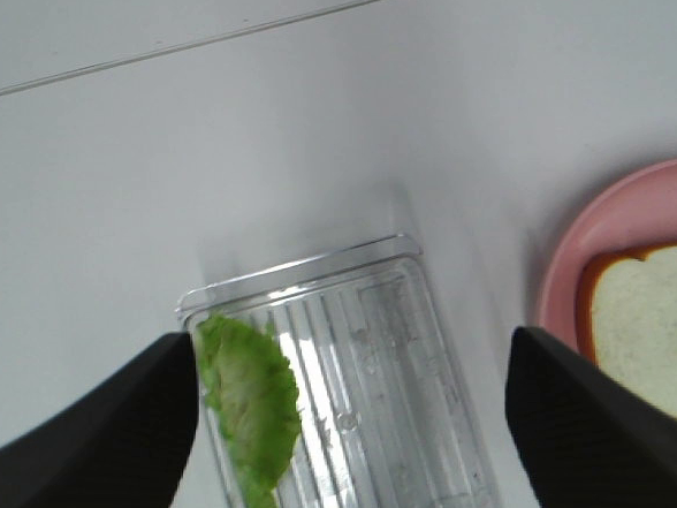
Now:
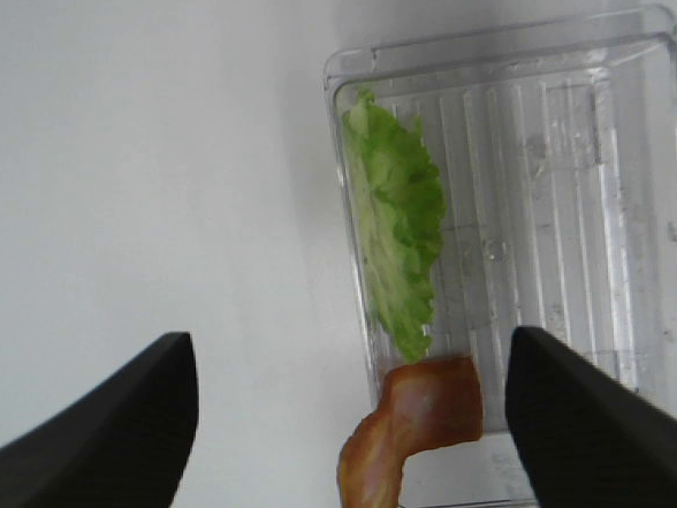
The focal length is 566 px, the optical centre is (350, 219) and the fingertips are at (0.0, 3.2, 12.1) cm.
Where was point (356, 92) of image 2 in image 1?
[207, 315]
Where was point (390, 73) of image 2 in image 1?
[229, 300]
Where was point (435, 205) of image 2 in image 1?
[290, 391]
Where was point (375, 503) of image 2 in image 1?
out of view
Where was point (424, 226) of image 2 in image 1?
[283, 409]
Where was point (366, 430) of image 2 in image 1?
out of view
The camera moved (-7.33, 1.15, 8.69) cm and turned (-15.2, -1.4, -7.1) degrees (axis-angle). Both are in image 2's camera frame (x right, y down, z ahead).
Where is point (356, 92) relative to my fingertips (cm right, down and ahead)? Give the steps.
In image 1: (207, 315)
Lens distortion: small
With the camera's turn undone = (207, 315) rotated by (15.2, 1.4, 7.1) degrees = (221, 147)
Shift in x = 221 − 356 = -135 px
Pixels from centre = 221 − 350 = -129 px
Depth = (focal length × move right − pixels from centre × move ahead) ÷ shift = (566 × (-7.33) − (-129) × 8.69) ÷ (-135) = (-4148.78 − (-1121.01)) ÷ (-135) = -3027.77 ÷ (-135) = 22.4 cm
Right of the camera = (x − centre x) × depth ÷ focal length = (356 − 350) × 22.4 ÷ 566 = 0.2 cm
Down from the camera = (y − centre y) × depth ÷ focal length = (92 − 219) × 22.4 ÷ 566 = -5.0 cm
From the fingertips = (right, down, depth) − fingertips = (0.2, -5.0, 22.4) − (0.0, 3.2, 12.1) = (0.2, -8.2, 10.3) cm
Is that point where the fingertips would close? no
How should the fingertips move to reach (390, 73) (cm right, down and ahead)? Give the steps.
In image 1: (229, 300)
Lens distortion: small
With the camera's turn undone = (229, 300) rotated by (15.2, 1.4, 7.1) degrees = (244, 135)
Shift in x = 244 − 390 = -146 px
Pixels from centre = 244 − 350 = -106 px
Depth = (focal length × move right − pixels from centre × move ahead) ÷ shift = (566 × (-7.33) − (-106) × 8.69) ÷ (-146) = (-4148.78 − (-921.14)) ÷ (-146) = -3227.64 ÷ (-146) = 22.1 cm
Right of the camera = (x − centre x) × depth ÷ focal length = (390 − 350) × 22.1 ÷ 566 = 1.6 cm
Down from the camera = (y − centre y) × depth ÷ focal length = (73 − 219) × 22.1 ÷ 566 = -5.7 cm
From the fingertips = (right, down, depth) − fingertips = (1.6, -5.7, 22.1) − (0.0, 3.2, 12.1) = (1.6, -8.9, 10.0) cm
Is that point where the fingertips would close? no
